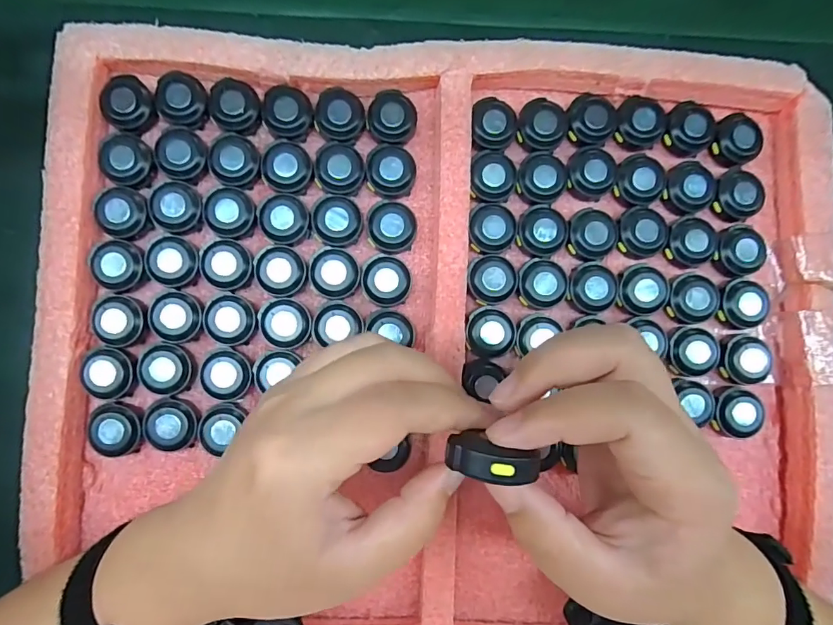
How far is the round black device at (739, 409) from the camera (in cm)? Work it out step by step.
Edge pixels: (713, 414), (765, 414)
Physical size ≈ 3.1 cm
Size in pixels = 765 - 713 = 52 px
Focal length ≈ 460 px
Distance = focal length · physical size / size in pixels = 460 · 3.1 / 52 = 27.4 cm
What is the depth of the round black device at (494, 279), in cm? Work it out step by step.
Edge pixels: (467, 279), (516, 279)
Physical size ≈ 2.9 cm
Size in pixels = 516 - 467 = 49 px
Distance = focal length · physical size / size in pixels = 460 · 2.9 / 49 = 27.2 cm
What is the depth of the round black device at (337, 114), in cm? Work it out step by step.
Edge pixels: (339, 87), (339, 141)
Physical size ≈ 3.2 cm
Size in pixels = 141 - 87 = 54 px
Distance = focal length · physical size / size in pixels = 460 · 3.2 / 54 = 27.3 cm
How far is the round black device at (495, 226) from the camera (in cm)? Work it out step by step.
Edge pixels: (491, 204), (491, 253)
Physical size ≈ 2.9 cm
Size in pixels = 253 - 204 = 49 px
Distance = focal length · physical size / size in pixels = 460 · 2.9 / 49 = 27.2 cm
